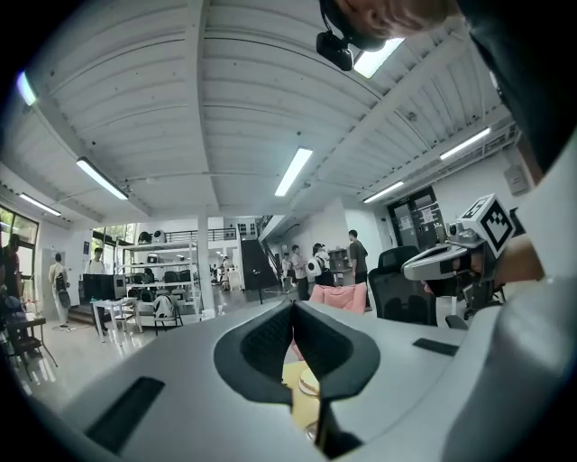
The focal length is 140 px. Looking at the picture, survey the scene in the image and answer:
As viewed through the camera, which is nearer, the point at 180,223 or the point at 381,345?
the point at 381,345

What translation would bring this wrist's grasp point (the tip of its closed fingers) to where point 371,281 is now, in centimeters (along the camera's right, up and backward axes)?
(65.2, -33.8, -85.7)

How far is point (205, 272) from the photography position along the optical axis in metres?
2.796

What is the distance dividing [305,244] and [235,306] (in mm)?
2993

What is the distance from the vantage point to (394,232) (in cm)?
405.1

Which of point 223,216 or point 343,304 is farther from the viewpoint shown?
point 223,216

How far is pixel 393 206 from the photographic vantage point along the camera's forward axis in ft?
13.269

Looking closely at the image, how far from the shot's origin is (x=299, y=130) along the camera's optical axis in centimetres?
160.0

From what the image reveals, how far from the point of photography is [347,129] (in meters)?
1.610

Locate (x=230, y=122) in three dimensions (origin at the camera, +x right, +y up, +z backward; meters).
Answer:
(-0.725, 1.345, -1.310)

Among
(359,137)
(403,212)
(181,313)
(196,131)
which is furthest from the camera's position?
(403,212)

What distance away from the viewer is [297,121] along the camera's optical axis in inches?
57.22

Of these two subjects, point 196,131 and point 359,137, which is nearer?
point 196,131

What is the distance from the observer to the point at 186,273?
7.804ft

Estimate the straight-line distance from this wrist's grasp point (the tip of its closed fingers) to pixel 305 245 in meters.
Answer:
4.776

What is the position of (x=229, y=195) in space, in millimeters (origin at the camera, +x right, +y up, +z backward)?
(-1428, 879, -2996)

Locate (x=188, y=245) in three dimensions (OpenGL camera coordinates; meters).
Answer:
(-2.182, -0.289, -2.539)

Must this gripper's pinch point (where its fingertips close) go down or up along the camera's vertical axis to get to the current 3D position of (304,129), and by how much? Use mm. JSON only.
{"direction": "up", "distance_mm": 1465}

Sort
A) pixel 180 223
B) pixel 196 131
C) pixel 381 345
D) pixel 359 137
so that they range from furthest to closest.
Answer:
pixel 180 223
pixel 359 137
pixel 196 131
pixel 381 345

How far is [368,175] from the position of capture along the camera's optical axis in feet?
9.388

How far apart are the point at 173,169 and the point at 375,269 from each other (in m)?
3.071

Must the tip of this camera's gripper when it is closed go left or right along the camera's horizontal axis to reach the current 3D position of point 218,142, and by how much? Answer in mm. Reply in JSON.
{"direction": "left", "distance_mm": 997}

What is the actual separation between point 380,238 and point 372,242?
402 millimetres

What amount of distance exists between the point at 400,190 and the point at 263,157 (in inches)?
165.50

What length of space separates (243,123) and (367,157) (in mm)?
2236

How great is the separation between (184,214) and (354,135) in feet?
13.015

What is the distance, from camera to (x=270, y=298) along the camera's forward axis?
10.940ft
